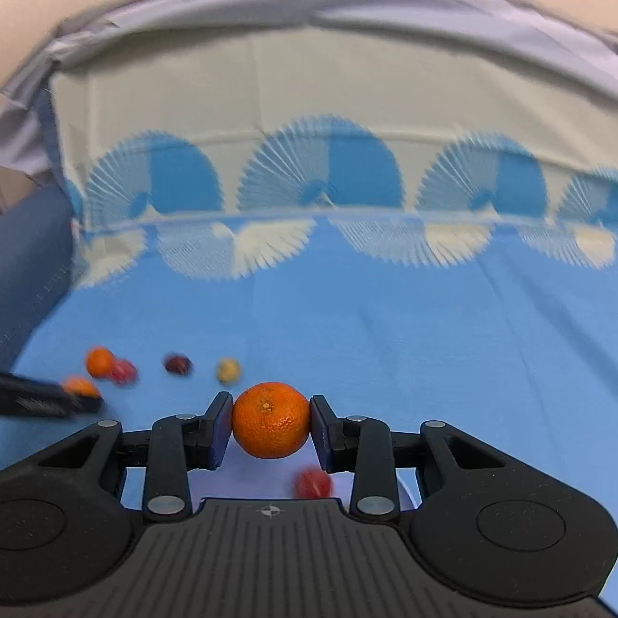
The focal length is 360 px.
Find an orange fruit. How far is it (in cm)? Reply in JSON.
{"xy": [270, 415], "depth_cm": 13.1}
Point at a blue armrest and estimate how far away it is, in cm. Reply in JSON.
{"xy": [12, 273], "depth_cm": 43.0}
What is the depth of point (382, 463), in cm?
7.2
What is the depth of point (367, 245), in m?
0.507
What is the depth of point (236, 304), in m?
0.459
